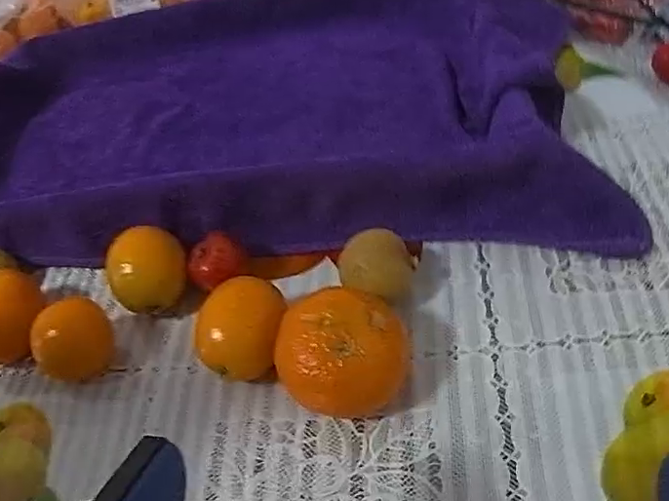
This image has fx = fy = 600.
- After a horizontal flip of the picture, would the little orange at pixel 340,357 sit further to the left or right than the red fruit at pixel 216,255?
- Left.
- A list of the two items meant to run from left to right was accidentally written right to left. Which item heads that mistaken list, the red fruit at pixel 216,255 or the little orange at pixel 340,357?
- The little orange.
